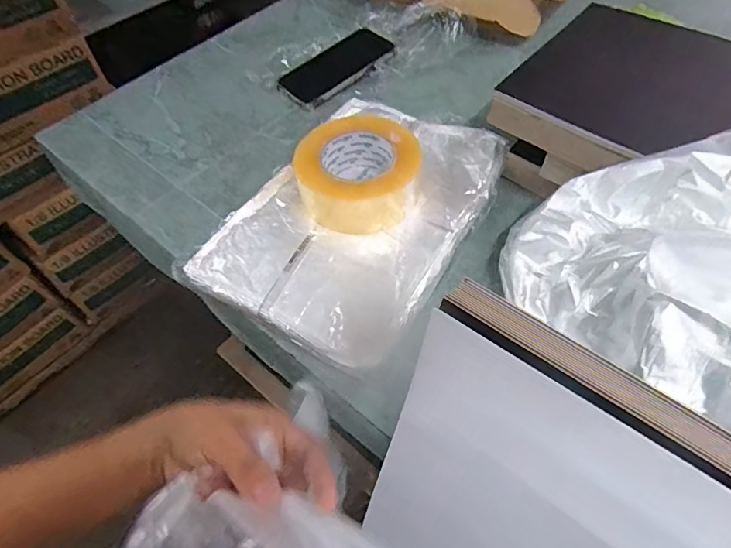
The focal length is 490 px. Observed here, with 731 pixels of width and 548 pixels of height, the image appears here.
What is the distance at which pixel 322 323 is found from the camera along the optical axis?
453mm

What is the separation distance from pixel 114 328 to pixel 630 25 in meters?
1.491

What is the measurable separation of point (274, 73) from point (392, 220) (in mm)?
347

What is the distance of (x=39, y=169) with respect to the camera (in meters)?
1.117

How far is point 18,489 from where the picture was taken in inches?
12.91

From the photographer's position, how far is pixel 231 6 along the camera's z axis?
50.87 inches

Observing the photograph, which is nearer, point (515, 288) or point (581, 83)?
point (515, 288)

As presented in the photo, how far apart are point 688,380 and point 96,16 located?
4.072 feet

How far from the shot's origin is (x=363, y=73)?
0.692 metres

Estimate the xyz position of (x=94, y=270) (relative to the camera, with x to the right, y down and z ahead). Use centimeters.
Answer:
(-71.1, -0.9, 133.4)

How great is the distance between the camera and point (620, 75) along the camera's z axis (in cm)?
56.8

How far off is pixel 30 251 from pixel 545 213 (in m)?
1.200

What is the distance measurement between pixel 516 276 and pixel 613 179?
12.6cm

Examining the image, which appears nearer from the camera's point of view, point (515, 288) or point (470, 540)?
point (470, 540)

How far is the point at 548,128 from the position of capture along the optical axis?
485mm

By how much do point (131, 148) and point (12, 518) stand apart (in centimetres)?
48.6

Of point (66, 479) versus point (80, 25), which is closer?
point (66, 479)

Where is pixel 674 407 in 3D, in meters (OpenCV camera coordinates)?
(0.173, 0.075, 0.263)

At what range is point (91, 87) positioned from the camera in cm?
106.1

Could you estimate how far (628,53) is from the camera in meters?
0.560

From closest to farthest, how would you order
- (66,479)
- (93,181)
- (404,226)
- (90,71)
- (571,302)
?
(66,479)
(571,302)
(404,226)
(93,181)
(90,71)

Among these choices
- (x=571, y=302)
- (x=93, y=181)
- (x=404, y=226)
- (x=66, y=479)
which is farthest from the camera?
(x=93, y=181)

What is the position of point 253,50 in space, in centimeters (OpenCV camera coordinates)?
(-17.1, -34.5, 76.4)
